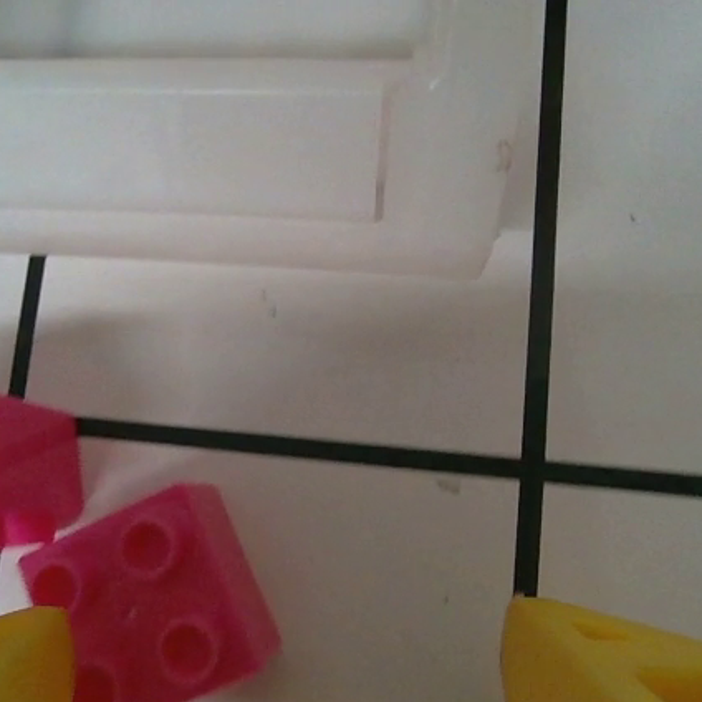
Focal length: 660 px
In which direction and by how much should the end effector translate sideways to align with the pink brick at (x=154, y=581)? Measure in millimeters. Roughly is fine.
Answer: 20 millimeters to the left
I want to know the distance between the gripper fingertips and the white bin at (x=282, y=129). Measure in millimeters. Roughly is fine.
Answer: 70 millimeters
Seen from my wrist camera, is the pink brick at (x=154, y=581) above or below my line, and how far? Measure in millimeters. Roughly is fine.
Answer: 3 millimeters up
